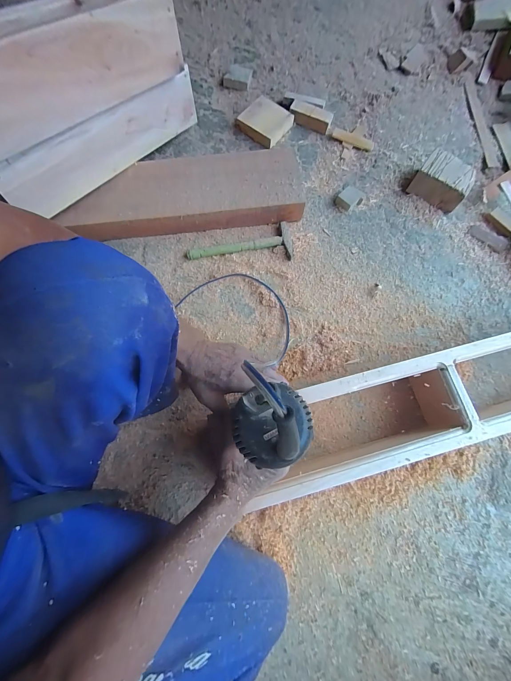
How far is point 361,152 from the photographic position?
716 mm

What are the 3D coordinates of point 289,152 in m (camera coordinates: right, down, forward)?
(0.077, -0.434, 0.622)

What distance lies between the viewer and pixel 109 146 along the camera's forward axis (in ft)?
1.789

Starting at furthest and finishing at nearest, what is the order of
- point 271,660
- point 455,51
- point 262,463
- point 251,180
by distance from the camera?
point 455,51 → point 251,180 → point 271,660 → point 262,463

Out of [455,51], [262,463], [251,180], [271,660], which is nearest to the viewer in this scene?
[262,463]

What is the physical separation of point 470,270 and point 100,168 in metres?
0.835

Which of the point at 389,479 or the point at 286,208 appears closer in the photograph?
the point at 389,479

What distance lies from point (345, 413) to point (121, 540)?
41.1 cm

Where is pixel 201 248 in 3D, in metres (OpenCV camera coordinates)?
(-0.122, -0.210, 0.616)

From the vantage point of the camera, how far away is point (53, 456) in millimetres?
250

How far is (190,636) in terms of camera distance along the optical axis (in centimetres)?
31.8

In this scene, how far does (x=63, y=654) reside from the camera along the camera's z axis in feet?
0.799

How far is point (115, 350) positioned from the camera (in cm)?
17.3

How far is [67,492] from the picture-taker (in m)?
0.324

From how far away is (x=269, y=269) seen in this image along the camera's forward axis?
0.616 metres

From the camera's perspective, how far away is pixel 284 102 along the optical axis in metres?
0.729

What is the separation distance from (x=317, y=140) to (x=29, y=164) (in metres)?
0.655

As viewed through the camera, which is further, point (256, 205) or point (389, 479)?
point (256, 205)

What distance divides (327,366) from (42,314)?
489 millimetres

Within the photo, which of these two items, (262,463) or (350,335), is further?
(350,335)

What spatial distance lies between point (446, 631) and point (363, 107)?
117.5 cm

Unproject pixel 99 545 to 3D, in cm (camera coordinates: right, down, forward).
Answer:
(-18.5, 24.3, 31.9)

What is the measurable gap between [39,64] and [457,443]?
853 millimetres
